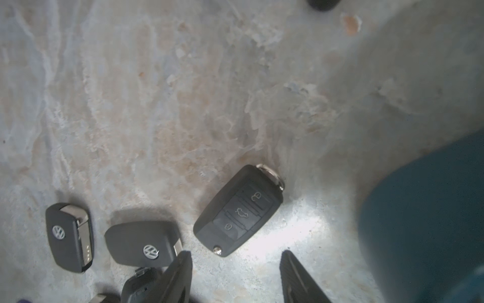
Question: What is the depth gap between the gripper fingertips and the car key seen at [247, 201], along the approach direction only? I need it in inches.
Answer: 0.8 in

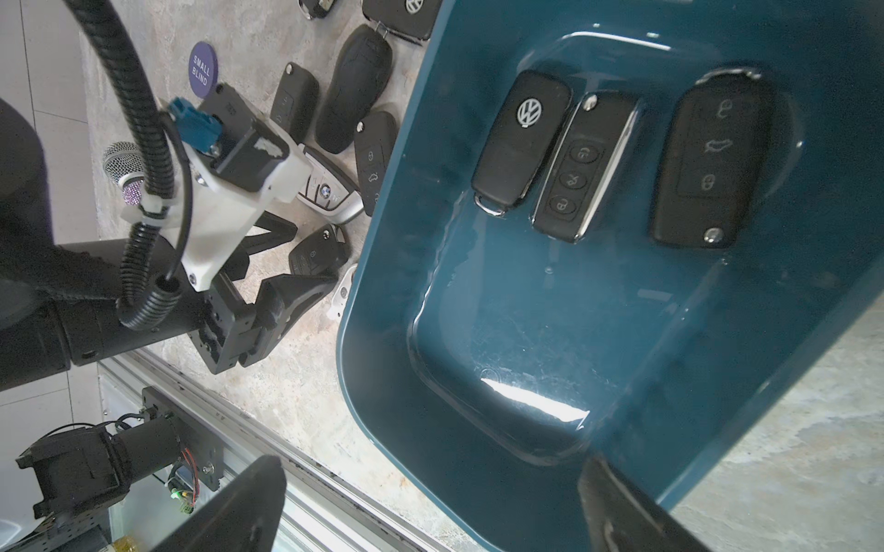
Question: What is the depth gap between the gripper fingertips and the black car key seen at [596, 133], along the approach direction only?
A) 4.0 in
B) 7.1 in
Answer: A)

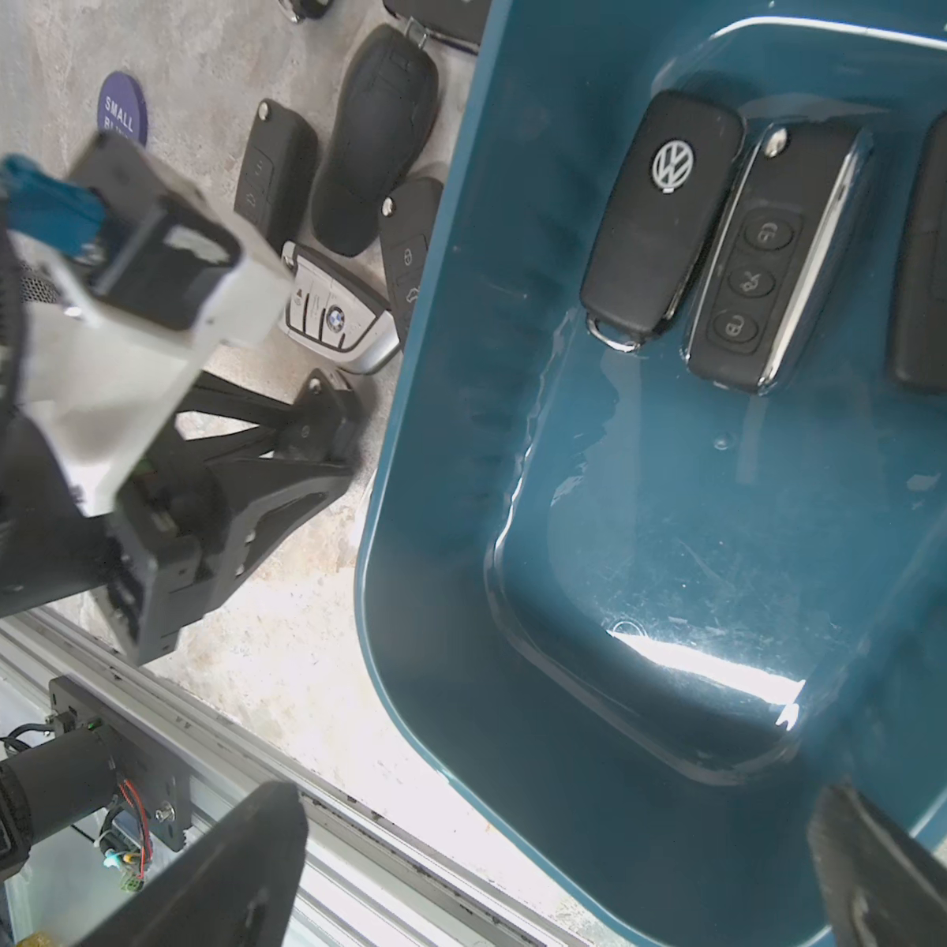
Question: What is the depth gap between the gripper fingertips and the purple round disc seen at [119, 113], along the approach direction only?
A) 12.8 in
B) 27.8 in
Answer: A)

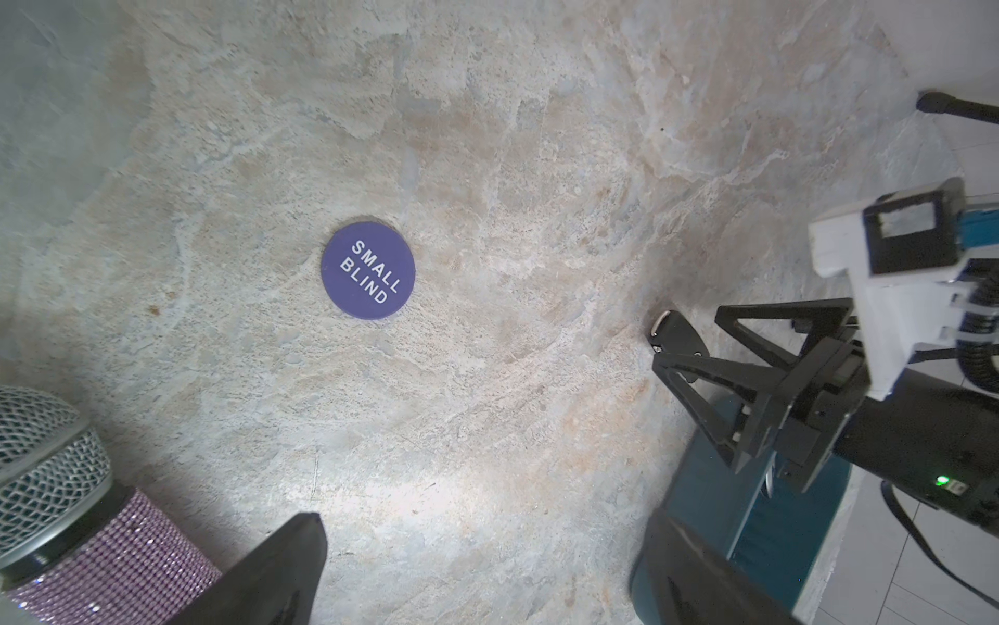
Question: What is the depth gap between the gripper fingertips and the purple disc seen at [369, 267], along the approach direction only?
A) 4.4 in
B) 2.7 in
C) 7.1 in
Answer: A)

